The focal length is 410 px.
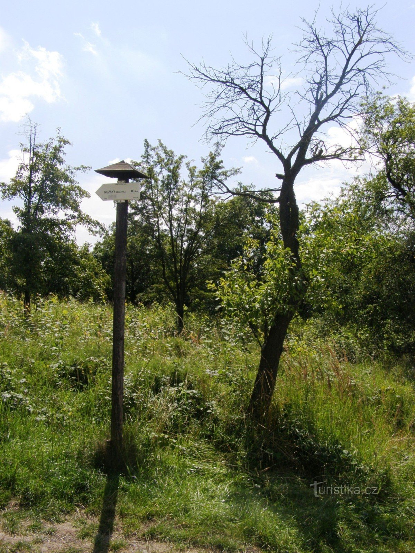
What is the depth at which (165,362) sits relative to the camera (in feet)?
19.7

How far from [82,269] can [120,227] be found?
1364 cm

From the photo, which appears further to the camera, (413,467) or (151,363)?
(151,363)

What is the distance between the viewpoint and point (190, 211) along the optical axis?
64.4ft

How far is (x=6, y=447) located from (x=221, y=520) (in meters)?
2.14

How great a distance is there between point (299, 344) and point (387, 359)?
15.1 feet

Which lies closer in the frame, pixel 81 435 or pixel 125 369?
pixel 81 435

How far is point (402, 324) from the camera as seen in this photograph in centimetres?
1280

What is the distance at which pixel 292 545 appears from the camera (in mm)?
3037

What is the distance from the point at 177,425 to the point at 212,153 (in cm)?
1656

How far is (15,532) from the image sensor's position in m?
3.01

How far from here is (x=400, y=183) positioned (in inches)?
546

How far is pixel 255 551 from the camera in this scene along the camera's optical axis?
2.97 m

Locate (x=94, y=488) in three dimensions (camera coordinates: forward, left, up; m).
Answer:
(3.60, 0.98, -1.84)

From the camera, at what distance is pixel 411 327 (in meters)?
12.7

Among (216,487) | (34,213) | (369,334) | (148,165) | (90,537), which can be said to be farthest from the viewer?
(148,165)

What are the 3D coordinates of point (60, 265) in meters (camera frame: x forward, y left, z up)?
(16.12, 5.74, 0.44)

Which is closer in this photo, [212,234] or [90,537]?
[90,537]

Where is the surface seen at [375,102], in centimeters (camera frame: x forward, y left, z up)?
(1426, -580, 599)

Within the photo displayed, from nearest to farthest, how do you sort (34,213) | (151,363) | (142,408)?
(142,408), (151,363), (34,213)

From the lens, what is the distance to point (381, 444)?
4.46 meters

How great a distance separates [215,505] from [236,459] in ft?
3.18

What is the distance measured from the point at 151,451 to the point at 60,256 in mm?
13029
